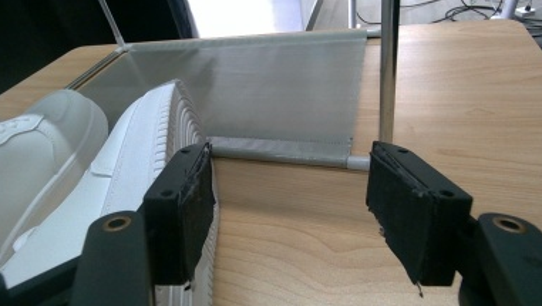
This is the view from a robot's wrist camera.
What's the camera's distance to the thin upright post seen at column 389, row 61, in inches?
7.6
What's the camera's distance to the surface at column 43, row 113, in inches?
11.8
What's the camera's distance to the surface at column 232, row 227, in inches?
9.6
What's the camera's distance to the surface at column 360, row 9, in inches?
82.2
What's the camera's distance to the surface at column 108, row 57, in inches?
21.6
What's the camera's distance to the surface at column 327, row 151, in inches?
11.0
